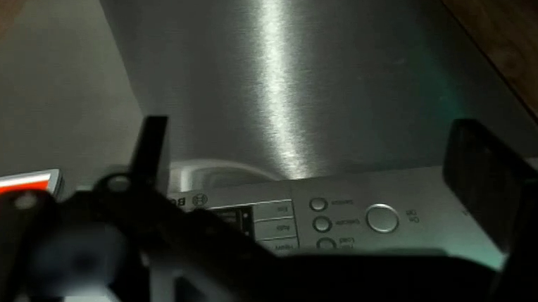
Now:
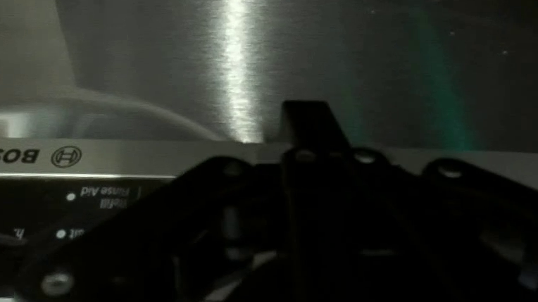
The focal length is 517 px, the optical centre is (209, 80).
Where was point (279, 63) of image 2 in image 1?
[305, 125]
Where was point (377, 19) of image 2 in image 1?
[364, 83]
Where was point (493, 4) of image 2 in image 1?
[441, 60]
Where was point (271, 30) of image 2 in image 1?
[297, 101]
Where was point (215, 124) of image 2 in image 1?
[272, 170]
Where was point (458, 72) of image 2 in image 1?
[413, 116]
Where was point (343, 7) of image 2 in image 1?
[342, 77]
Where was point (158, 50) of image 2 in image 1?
[230, 126]
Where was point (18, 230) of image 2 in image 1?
hidden
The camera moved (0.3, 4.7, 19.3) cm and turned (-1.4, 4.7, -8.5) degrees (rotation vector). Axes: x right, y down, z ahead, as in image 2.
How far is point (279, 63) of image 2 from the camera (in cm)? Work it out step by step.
Match in image 1: (305, 125)
Lens distortion: small
With the camera's turn undone = (305, 125) rotated by (1.4, -4.7, 8.5) degrees = (255, 122)
Shift in y = 122 - 63 = 59 px
Pixels from centre = 122 - 80 = 42 px
Depth = (focal length · move down - pixels from centre · move ahead) / shift = (517 · 4.7 - 42 · 19.3) / 59 = (2429.9 - 810.6) / 59 = 1619.3 / 59 = 27.4 cm
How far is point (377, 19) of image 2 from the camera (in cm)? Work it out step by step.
Match in image 1: (364, 83)
Lens distortion: small
With the camera's turn undone = (364, 83) rotated by (1.4, -4.7, 8.5) degrees = (318, 90)
Shift in y = 90 - 19 = 71 px
Pixels from centre = 90 - 80 = 10 px
Depth = (focal length · move down - pixels from centre · move ahead) / shift = (517 · 4.7 - 10 · 19.3) / 71 = (2429.9 - 193) / 71 = 2236.9 / 71 = 31.5 cm
